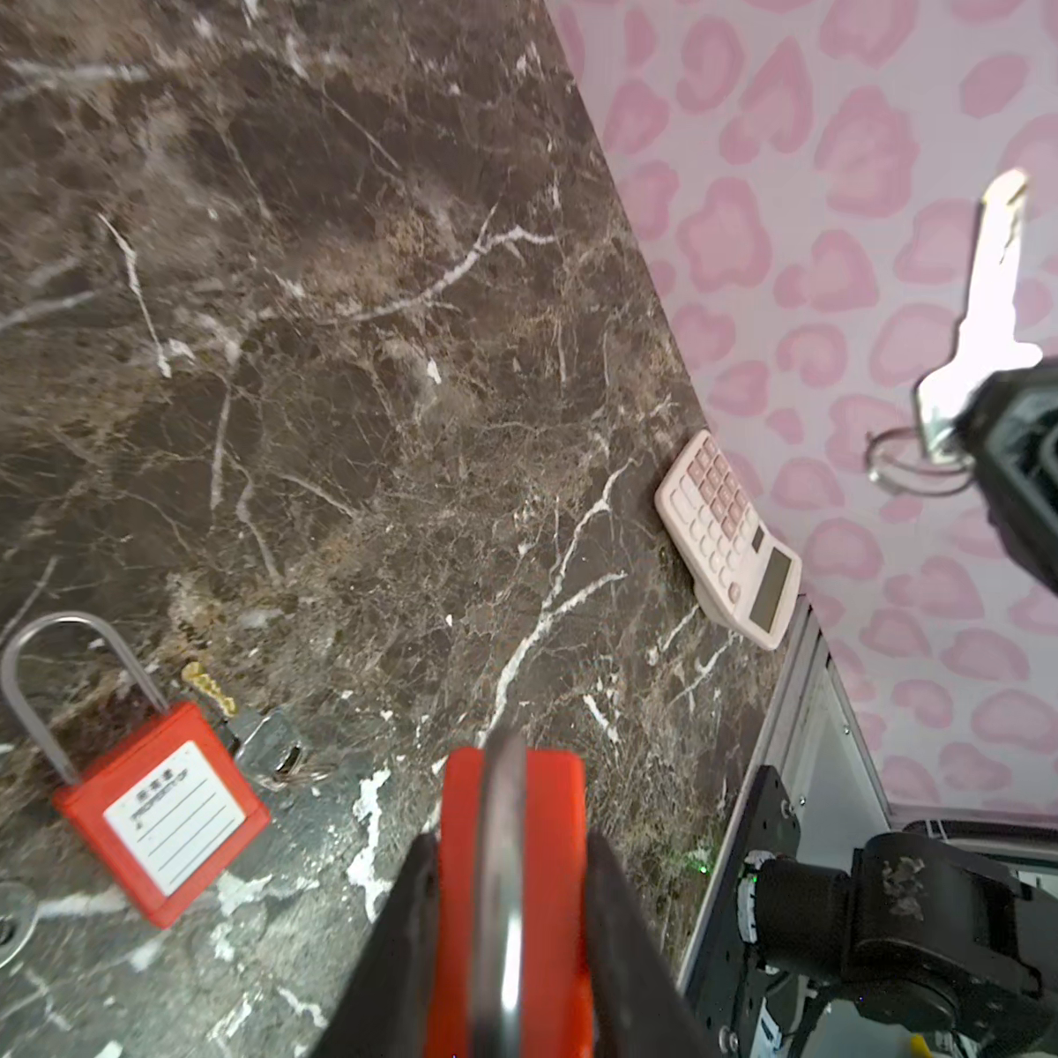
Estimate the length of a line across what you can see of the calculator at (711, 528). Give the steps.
True size ≈ 14.9 cm
Opposite edges: (670, 471), (784, 629)
Size in the image = sqrt((784 - 670)^2 + (629 - 471)^2) = 195 px
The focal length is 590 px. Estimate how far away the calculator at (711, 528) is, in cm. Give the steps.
Depth = focal length * true size / size in the image = 590 * 14.9 / 195 = 45.1 cm
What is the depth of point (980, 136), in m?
0.425
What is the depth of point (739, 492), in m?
0.508
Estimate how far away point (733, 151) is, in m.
0.509
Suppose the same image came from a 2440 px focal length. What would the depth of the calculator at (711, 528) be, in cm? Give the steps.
Depth = focal length * true size / size in the image = 2440 * 14.9 / 195 = 186.4 cm
